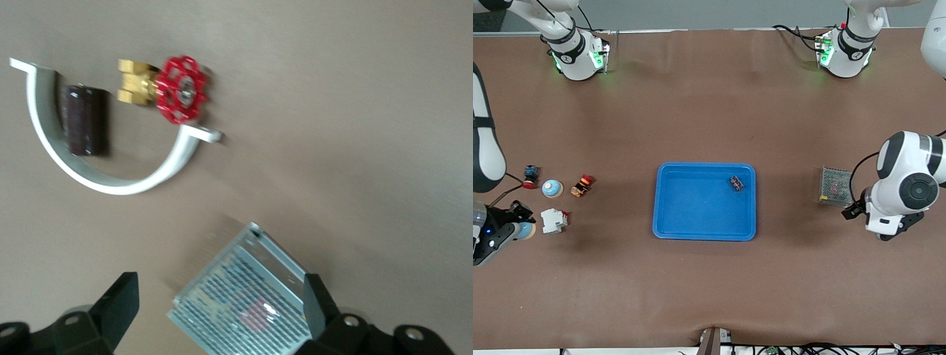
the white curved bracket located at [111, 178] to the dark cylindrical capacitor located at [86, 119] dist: 0.062 m
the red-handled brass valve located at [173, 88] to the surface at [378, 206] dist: 0.186 m
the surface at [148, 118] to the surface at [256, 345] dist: 0.227 m
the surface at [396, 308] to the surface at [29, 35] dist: 0.423 m
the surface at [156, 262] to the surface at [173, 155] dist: 0.129 m
